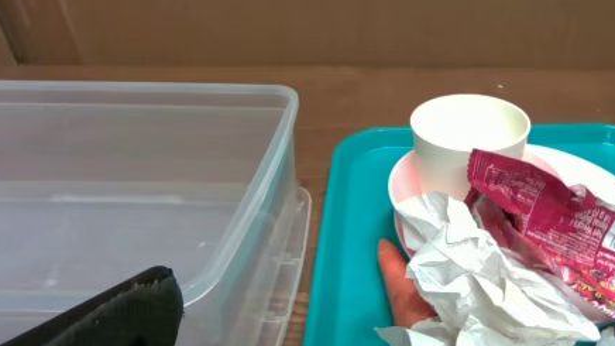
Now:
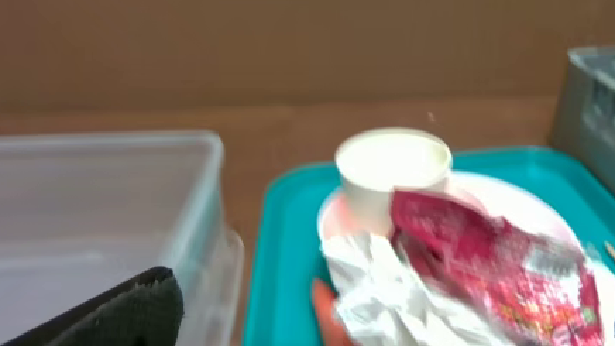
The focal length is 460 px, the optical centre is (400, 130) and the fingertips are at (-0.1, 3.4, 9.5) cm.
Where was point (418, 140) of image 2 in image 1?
[496, 103]
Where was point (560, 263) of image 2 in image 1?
out of view
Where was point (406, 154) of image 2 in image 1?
[483, 118]
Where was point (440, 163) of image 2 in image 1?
[519, 128]
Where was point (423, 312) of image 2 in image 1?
[501, 279]
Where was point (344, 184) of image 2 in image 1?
[418, 145]
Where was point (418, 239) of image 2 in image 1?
[495, 205]
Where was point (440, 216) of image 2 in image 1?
[519, 184]
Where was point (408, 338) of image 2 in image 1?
[485, 303]
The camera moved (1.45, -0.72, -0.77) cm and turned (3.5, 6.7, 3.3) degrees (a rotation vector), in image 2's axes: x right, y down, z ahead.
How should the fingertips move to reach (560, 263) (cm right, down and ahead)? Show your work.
Match in image 1: out of view, so can't triangulate
Depth by eye ≈ 27.1 cm
Right of the camera = (x - centre x) * depth / focal length = (560 - 400) * 27.1 / 460 = 9.4 cm
Down from the camera = (y - centre y) * depth / focal length = (263 - 130) * 27.1 / 460 = 7.8 cm
Offset = (right, down, depth) - fingertips = (9.4, 7.8, 27.1) - (-0.1, 3.4, 9.5) = (9.5, 4.4, 17.6) cm
Between the fingers? no
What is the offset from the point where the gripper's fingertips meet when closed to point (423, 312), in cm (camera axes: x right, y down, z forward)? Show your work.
Match in image 1: (501, 279)
Lens distortion: small
With the camera's turn undone = (501, 279) rotated by (-3.5, -6.7, -3.3) degrees = (457, 303)
Shift in x = 457 - 423 = 34 px
Pixels from centre = 457 - 400 = 57 px
Depth = (focal length * move right - pixels from centre * move ahead) / shift = (460 * 1.45 - 57 * (-0.77)) / 34 = (667 - (-43.89)) / 34 = 710.89 / 34 = 20.9 cm
Right of the camera = (x - centre x) * depth / focal length = (423 - 400) * 20.9 / 460 = 1.0 cm
Down from the camera = (y - centre y) * depth / focal length = (312 - 130) * 20.9 / 460 = 8.3 cm
Offset = (right, down, depth) - fingertips = (1.0, 8.3, 20.9) - (-0.1, 3.4, 9.5) = (1.1, 4.9, 11.4) cm
Between the fingers? no
